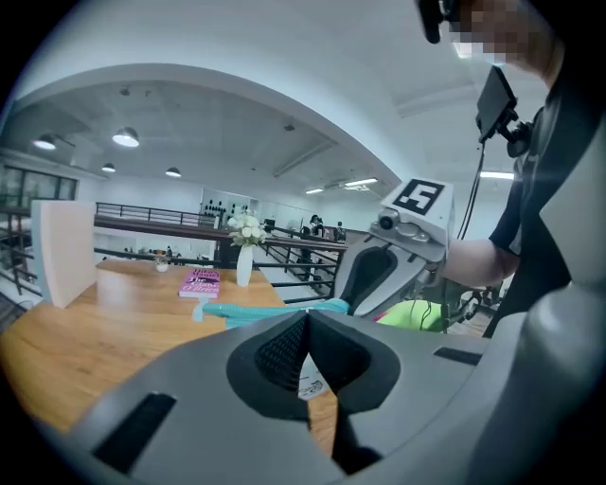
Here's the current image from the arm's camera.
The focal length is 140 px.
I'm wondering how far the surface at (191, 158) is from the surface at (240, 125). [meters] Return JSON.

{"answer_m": 2.567}

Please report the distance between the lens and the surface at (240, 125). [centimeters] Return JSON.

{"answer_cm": 270.7}

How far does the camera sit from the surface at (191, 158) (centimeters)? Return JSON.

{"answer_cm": 374.9}

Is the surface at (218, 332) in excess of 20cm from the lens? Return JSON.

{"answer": true}

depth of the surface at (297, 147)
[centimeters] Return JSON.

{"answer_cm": 354.7}

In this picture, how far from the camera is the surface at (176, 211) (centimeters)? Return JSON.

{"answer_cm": 409.2}

